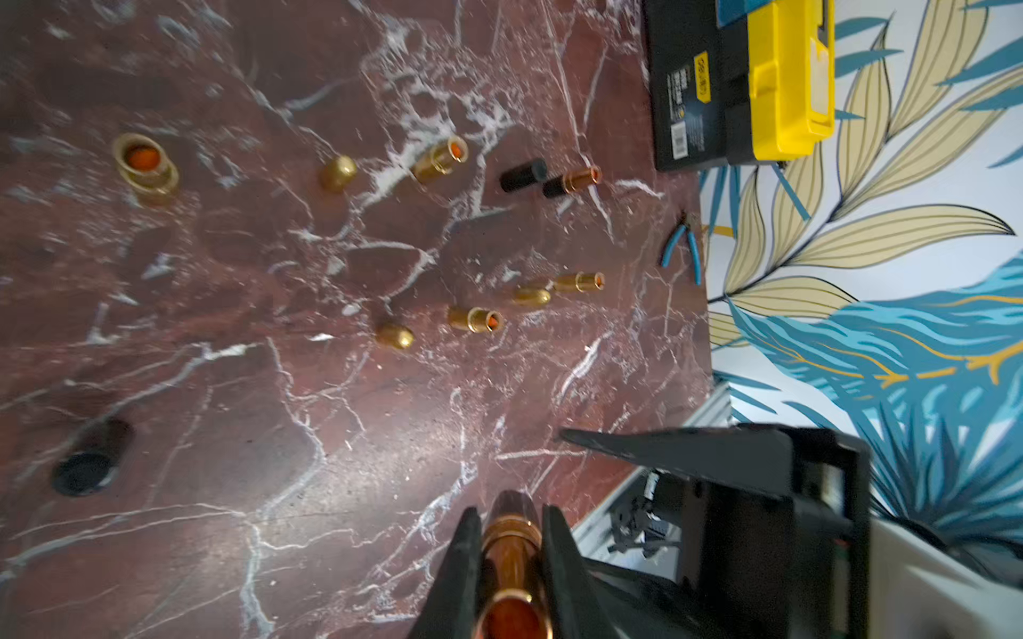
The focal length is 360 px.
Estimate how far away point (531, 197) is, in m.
0.382
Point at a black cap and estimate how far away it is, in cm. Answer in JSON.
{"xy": [527, 174], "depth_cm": 32.7}
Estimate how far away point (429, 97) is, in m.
0.305
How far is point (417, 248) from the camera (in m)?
0.302
